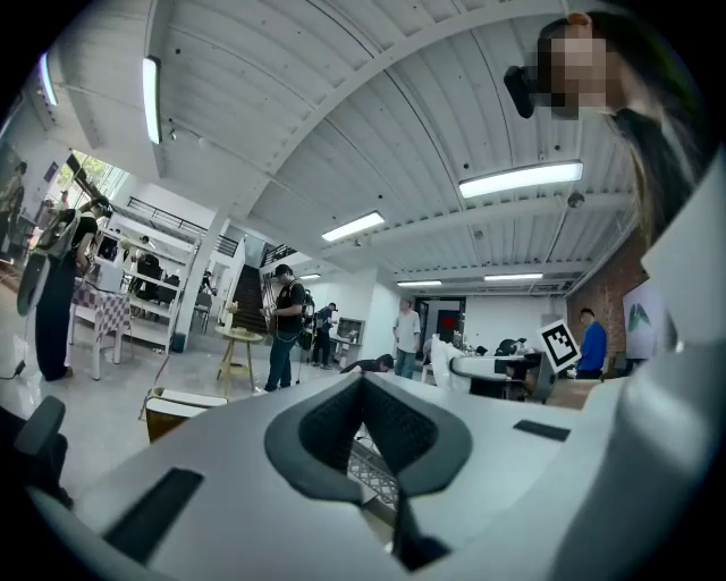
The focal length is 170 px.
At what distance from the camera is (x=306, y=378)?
9.116ft

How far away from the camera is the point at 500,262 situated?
3.16 m

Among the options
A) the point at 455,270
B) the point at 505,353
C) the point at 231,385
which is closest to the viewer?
the point at 505,353

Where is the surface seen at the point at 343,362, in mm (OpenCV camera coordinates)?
(-443, 1792, 3980)

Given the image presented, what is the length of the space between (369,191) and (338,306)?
10.973ft

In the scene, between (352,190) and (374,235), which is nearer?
(352,190)

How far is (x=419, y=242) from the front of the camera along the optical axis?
10.408ft

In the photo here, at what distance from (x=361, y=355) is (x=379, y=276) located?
209.6cm

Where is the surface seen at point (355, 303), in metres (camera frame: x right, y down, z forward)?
(-0.152, 0.381, 4.556)

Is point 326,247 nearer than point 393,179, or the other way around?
point 393,179

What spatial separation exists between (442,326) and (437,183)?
414.2 cm

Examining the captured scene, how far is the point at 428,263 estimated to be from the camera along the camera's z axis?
3.98 meters

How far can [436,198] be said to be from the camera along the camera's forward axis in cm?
203.8

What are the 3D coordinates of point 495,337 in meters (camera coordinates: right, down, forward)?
(3.726, 1.346, 3.967)

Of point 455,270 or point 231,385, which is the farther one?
point 455,270

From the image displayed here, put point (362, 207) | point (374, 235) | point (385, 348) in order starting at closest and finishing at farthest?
point (362, 207)
point (374, 235)
point (385, 348)

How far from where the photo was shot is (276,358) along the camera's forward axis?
1858 millimetres

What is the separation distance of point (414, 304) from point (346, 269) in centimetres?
239.0

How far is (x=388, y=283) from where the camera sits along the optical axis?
4749 mm

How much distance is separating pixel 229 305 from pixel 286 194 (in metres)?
1.89

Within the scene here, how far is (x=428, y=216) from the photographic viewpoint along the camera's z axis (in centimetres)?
241.7

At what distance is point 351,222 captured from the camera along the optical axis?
2.27 m

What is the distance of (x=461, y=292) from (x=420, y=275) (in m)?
1.40
